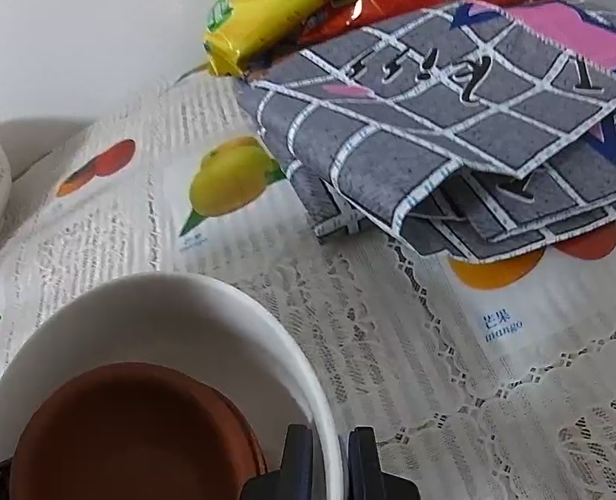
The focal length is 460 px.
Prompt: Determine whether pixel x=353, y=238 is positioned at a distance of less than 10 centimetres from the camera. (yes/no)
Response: no

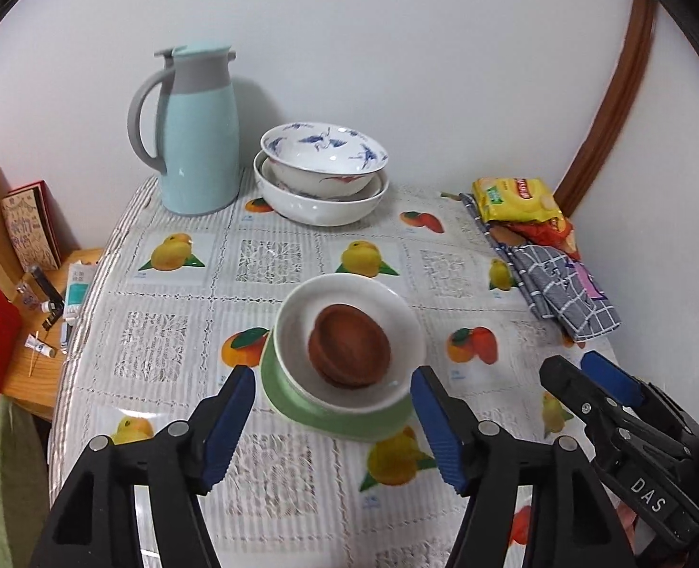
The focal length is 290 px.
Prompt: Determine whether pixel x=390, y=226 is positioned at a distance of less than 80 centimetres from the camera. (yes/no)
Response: yes

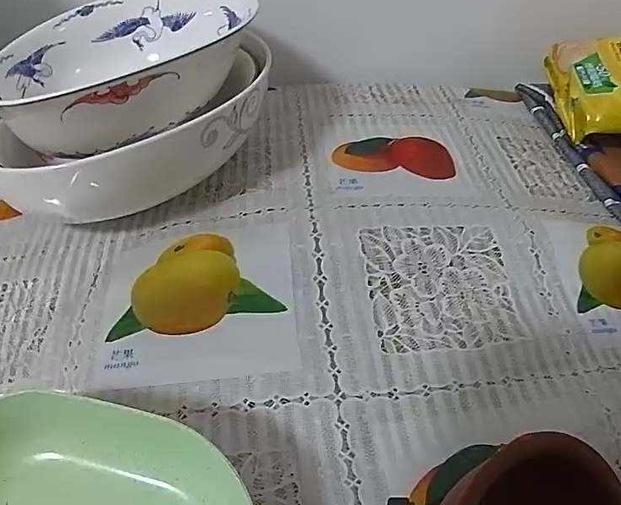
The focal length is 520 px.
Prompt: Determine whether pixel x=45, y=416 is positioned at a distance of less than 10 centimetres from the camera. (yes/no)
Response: no

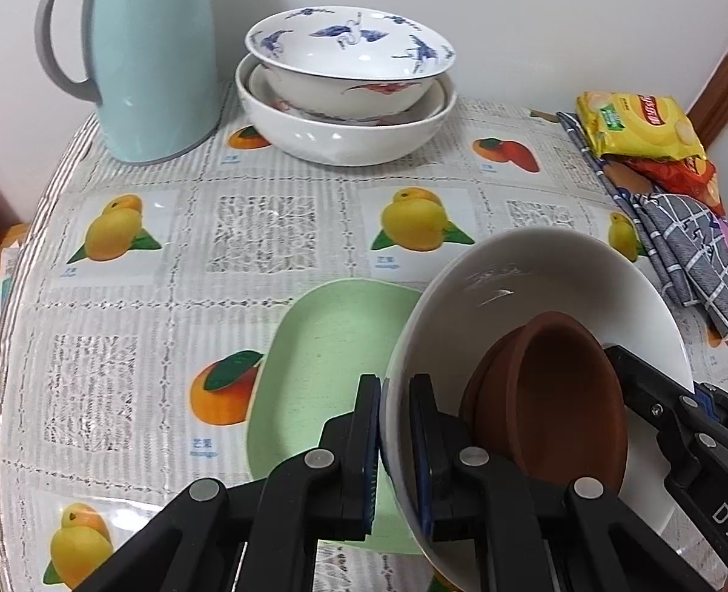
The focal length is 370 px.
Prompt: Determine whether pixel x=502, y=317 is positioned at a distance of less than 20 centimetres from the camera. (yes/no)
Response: yes

